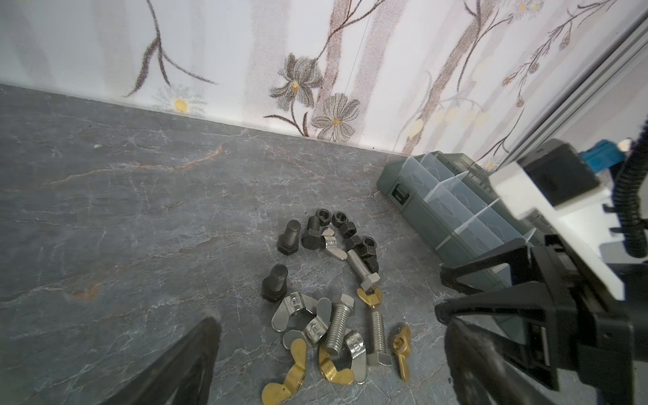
To stack the black bolt located at (273, 286) on top of the brass wing nut located at (401, 343), which way across the picture must the black bolt located at (273, 286) be moved, right or left? Format: JSON
=> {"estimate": "right"}
In a horizontally flipped copy of this photo, which side would the black bolt located at (273, 286) be on compared with the brass wing nut located at (401, 343), left or right? Format: JSON
=> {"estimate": "right"}
